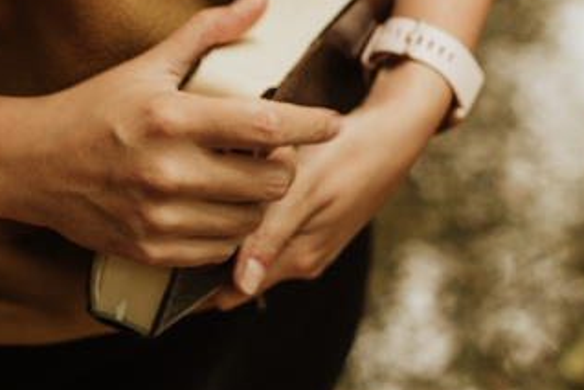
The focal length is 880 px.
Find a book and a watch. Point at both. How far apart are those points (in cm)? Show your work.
Book: pixel (269, 70), depth ≈ 34.7 cm
Watch: pixel (430, 56), depth ≈ 41.0 cm
Difference in the image plane ≈ 6.7 cm
Depth difference = 41.0 - 34.7 = 6.3 cm
Distance = √(difference in the image plane² + depth difference²) = √(6.7² + 6.3²) = 9.2 cm
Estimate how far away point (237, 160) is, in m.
0.33
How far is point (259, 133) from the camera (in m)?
0.31
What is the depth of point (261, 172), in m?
0.33
